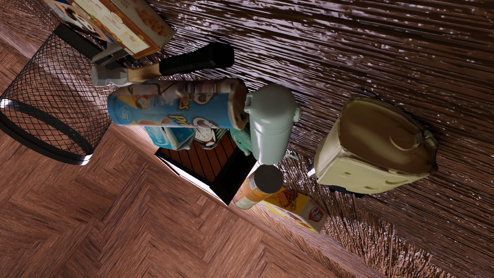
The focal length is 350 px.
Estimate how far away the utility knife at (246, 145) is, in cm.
73.8
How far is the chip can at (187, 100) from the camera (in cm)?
57.5
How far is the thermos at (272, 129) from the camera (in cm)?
55.8
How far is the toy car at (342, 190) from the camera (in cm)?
62.8
